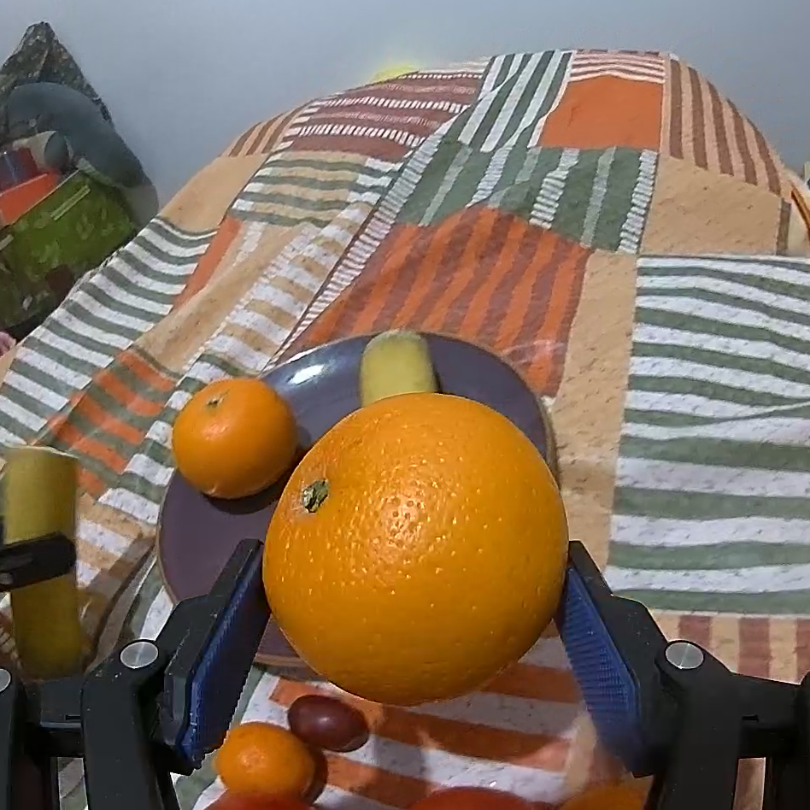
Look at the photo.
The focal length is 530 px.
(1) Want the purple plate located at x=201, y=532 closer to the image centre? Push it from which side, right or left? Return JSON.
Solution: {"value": "left"}
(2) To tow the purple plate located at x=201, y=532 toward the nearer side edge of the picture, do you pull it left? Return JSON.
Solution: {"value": "yes"}
